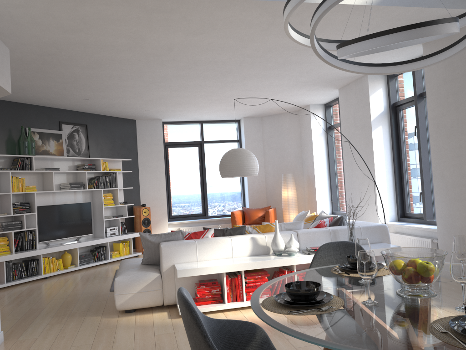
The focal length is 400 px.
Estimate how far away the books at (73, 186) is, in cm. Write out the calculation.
Endpoints: (60, 186), (84, 185)
Actual size ≈ 45.4 cm
Apparent size = sqrt((84 - 60)^2 + (186 - 185)^2) = 24 px
Depth = focal length * actual size / apparent size = 400 * 45.4 / 24 = 756.7 cm
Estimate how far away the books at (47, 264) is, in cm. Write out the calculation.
Endpoints: (45, 257), (47, 273)
Actual size ≈ 27.8 cm
Apparent size = sqrt((47 - 45)^2 + (273 - 257)^2) = 16 px
Depth = focal length * actual size / apparent size = 400 * 27.8 / 16 = 695.0 cm
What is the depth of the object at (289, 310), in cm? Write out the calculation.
Endpoints: (261, 305), (343, 304)
Actual size ≈ 36.6 cm
Apparent size = sqrt((343 - 261)^2 + (305 - 304)^2) = 82 px
Depth = focal length * actual size / apparent size = 400 * 36.6 / 82 = 178.5 cm
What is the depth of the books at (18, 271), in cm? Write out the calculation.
Endpoints: (18, 263), (18, 279)
Actual size ≈ 26.6 cm
Apparent size = 279 - 263 = 16 px
Depth = focal length * actual size / apparent size = 400 * 26.6 / 16 = 665.0 cm
